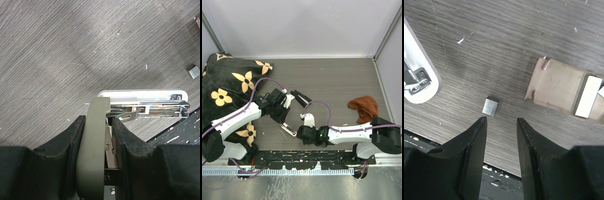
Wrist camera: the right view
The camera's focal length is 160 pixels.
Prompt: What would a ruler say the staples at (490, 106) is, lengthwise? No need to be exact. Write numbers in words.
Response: Two centimetres

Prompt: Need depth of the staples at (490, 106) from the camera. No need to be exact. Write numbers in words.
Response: Sixteen centimetres

